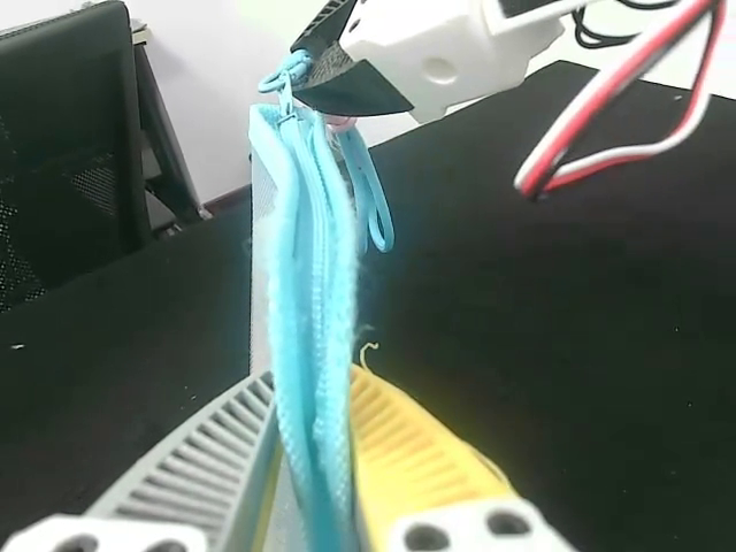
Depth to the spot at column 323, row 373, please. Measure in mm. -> 114 mm.
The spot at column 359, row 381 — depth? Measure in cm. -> 12.4 cm.
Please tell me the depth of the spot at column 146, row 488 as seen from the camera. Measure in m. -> 0.086 m.
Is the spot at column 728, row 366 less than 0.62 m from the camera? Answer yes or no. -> Yes.
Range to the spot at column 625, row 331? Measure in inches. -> 13.4 in.
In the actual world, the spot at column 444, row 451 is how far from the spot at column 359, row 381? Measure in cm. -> 3.1 cm.
